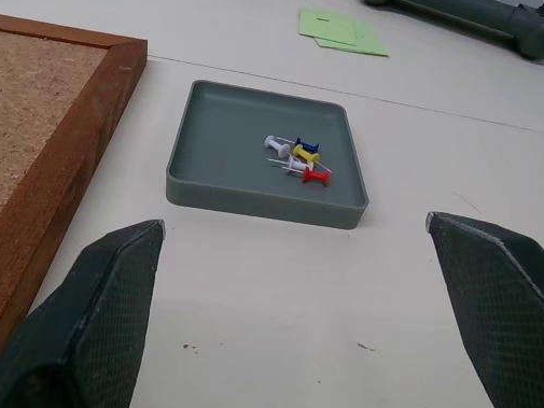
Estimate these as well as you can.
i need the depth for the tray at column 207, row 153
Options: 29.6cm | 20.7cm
20.7cm
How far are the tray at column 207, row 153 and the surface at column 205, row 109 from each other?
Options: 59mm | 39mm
39mm
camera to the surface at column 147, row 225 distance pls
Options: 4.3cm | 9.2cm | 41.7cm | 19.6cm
9.2cm
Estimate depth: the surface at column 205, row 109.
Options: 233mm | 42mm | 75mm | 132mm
233mm
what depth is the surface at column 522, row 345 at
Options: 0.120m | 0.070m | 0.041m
0.070m
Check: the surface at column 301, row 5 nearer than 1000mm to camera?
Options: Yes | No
Yes
